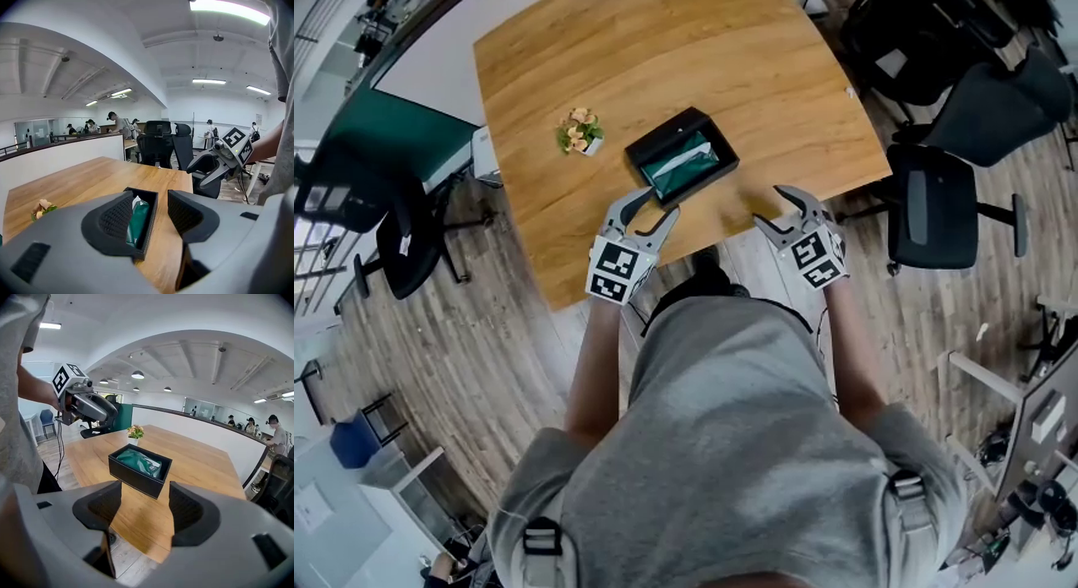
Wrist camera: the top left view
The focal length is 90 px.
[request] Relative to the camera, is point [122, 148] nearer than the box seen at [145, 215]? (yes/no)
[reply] No
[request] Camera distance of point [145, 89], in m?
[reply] Around 2.160 metres
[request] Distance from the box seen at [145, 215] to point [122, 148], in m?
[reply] Around 1.258 metres
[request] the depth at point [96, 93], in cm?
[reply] Around 450.6 centimetres
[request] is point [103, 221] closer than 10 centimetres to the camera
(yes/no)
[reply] Yes
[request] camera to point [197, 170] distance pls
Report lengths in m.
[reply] Around 0.266 metres
